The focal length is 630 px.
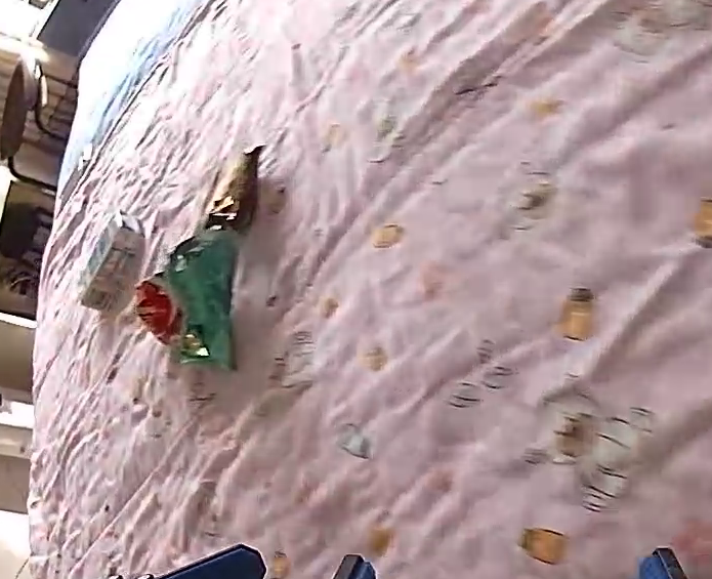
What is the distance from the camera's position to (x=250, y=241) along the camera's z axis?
0.51 metres

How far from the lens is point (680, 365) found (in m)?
0.22

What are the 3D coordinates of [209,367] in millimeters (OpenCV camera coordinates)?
(-120, 59, 500)

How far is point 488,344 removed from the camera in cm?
29.8

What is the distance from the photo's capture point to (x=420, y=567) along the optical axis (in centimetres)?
29.5

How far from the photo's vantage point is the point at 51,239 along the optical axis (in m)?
1.12

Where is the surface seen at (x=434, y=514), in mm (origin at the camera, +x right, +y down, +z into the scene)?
(37, 111, 296)

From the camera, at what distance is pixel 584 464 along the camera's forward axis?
0.791 ft

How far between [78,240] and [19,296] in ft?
4.96

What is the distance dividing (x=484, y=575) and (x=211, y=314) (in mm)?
296

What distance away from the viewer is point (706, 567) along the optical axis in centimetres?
19.2

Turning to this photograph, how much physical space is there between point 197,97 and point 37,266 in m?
1.86

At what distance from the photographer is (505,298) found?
0.979 ft

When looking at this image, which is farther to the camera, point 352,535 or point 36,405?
point 36,405

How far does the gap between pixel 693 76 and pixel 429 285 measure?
17.5 centimetres

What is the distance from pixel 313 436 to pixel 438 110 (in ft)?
0.70

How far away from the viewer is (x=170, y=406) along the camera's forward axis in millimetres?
538

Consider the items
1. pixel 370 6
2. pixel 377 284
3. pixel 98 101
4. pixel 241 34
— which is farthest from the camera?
pixel 98 101

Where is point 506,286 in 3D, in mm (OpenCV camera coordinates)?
(73, -2, 300)

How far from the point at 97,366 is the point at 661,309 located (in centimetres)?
66.5

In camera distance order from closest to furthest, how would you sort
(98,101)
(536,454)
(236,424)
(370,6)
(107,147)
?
(536,454) < (236,424) < (370,6) < (107,147) < (98,101)

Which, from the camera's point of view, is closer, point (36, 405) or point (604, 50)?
point (604, 50)

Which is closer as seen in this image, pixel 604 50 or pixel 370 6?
pixel 604 50
